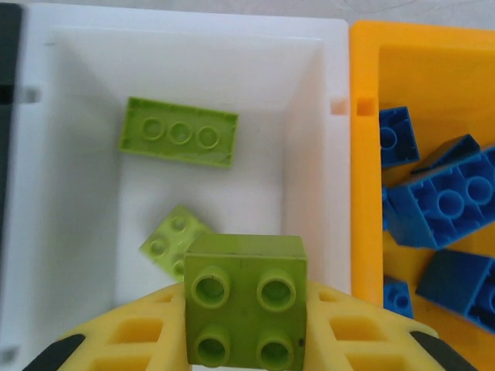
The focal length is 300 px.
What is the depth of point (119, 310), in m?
0.073
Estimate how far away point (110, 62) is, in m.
0.130
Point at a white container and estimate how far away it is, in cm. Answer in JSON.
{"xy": [317, 139], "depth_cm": 11.7}
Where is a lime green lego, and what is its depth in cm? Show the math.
Position in the image: (244, 309)
Edge pixels: (185, 301), (306, 303)
Span in the image = √((306 - 185)² + (303 - 301)²) = 121 px
Physical span ≈ 3.0 cm
Distance = focal length × physical span / span in the image = 300 × 3.0 / 121 = 7.4 cm
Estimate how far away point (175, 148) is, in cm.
17.2
